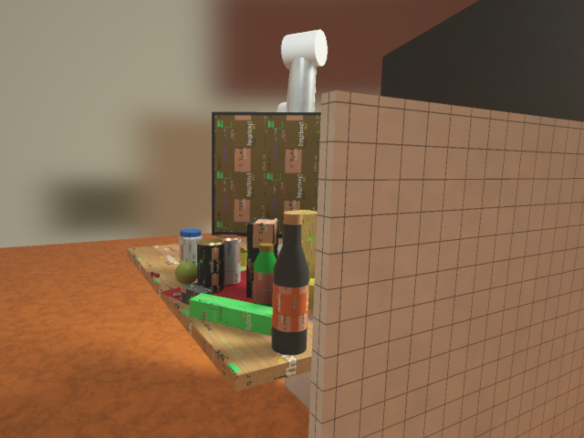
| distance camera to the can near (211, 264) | 91 cm |
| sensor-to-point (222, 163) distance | 108 cm |
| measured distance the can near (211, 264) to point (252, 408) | 101 cm |
